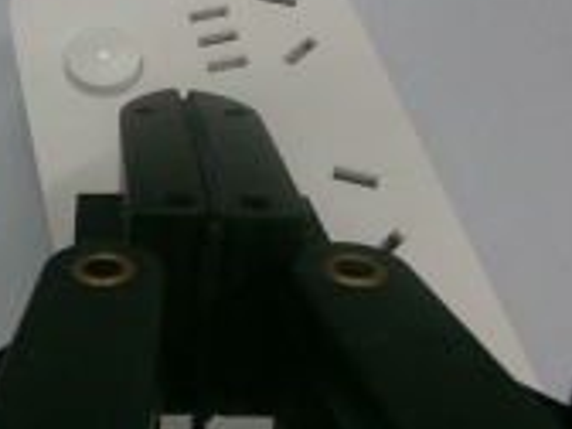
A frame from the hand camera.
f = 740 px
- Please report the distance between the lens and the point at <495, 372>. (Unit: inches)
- 3 in
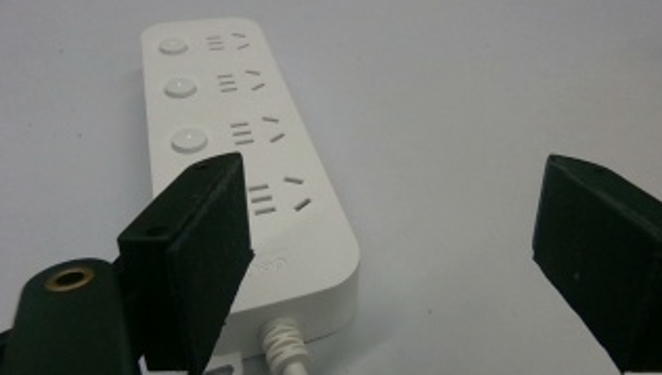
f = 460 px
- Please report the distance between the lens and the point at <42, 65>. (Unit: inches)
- 12 in
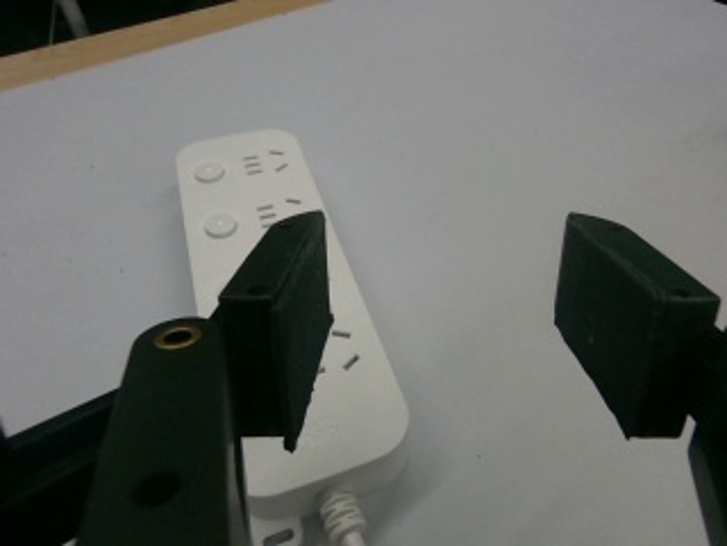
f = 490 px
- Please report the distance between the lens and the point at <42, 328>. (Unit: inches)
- 10 in
